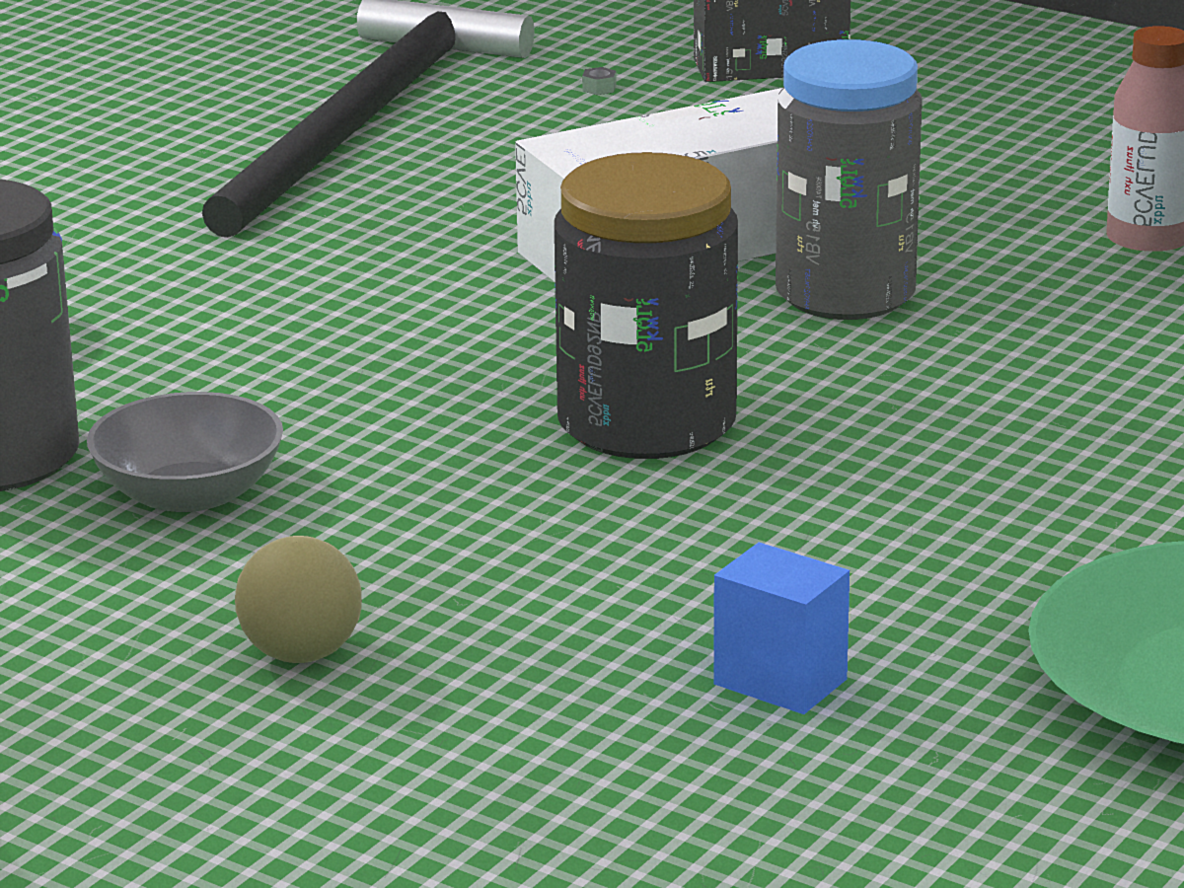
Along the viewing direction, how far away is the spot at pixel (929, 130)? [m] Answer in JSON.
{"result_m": 2.08}
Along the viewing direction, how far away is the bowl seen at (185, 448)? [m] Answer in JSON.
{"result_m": 1.70}
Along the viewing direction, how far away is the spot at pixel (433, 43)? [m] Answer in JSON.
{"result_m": 2.17}
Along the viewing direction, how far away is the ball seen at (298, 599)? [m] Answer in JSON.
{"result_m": 1.50}
